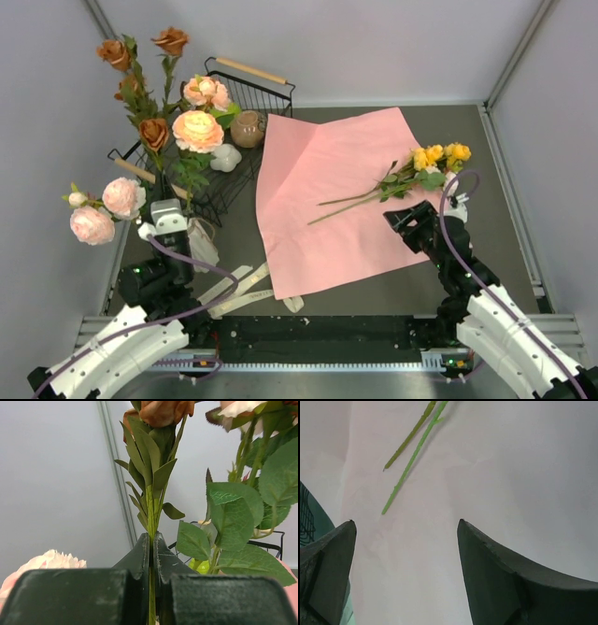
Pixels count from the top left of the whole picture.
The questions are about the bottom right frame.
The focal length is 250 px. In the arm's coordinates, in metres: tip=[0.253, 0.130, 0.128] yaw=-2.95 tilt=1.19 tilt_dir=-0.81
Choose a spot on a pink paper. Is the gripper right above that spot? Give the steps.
Pink paper: pixel (527, 464)
Going straight down, the gripper lands at: (512, 517)
Error right in the picture ~ 0.015 m
Error up in the picture ~ 0.045 m
Picture right, in the arm's axes = (cos(yaw), sin(yaw)) = (cos(-2.95), sin(-2.95)) = (-0.982, -0.190)
Picture up, in the arm's axes = (-sin(yaw), cos(yaw)) = (0.190, -0.982)
Move = error right * picture right + error up * picture up = 0.015 * (-0.982, -0.190) + 0.045 * (0.190, -0.982) = (-0.006, -0.047) m
Target = tip + move = (0.253, 0.130) + (-0.006, -0.047) = (0.247, 0.083) m
Distance to move = sqrt((-0.006)**2 + (-0.047)**2) = 0.047 m
Lined up (within 0.02 m)? 0.047 >= 0.02, so no
